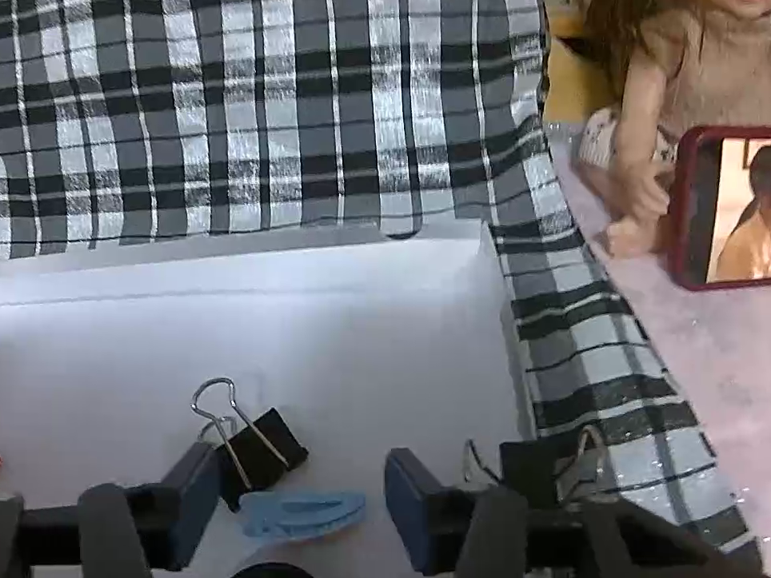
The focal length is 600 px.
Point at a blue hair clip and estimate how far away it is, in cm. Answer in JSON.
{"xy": [303, 513], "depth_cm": 18.3}
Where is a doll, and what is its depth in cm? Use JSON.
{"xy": [715, 13], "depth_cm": 23.0}
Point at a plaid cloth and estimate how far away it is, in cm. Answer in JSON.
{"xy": [235, 45], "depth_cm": 32.7}
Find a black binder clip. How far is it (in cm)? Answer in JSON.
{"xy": [255, 437], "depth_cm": 20.5}
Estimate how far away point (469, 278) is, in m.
0.26
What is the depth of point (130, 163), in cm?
35.4
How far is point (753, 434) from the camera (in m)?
0.18
